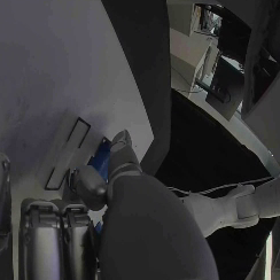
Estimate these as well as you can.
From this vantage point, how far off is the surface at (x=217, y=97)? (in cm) 150.0 centimeters
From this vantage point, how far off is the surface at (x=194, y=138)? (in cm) 130.7 centimeters
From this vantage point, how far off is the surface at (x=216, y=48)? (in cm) 205.9 centimeters
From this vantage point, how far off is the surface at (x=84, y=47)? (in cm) 10.2 centimeters
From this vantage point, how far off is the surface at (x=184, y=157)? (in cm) 123.9 centimeters
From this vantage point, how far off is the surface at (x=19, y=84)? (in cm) 6.8 centimeters
